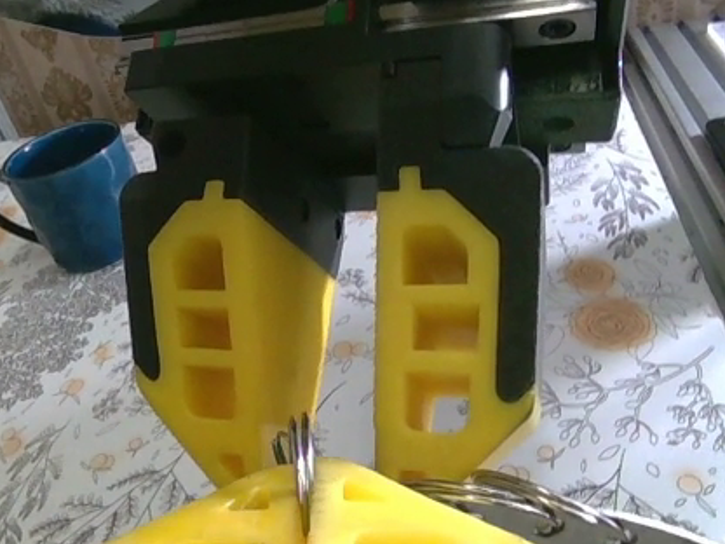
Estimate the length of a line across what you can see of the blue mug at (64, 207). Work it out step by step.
Physical span ≈ 11.3 cm
Edge pixels: (36, 137), (91, 271)
Apparent span = √((91 − 36)² + (271 − 137)²) = 145 px
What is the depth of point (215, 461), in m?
0.12
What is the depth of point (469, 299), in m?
0.11
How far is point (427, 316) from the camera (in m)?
0.11
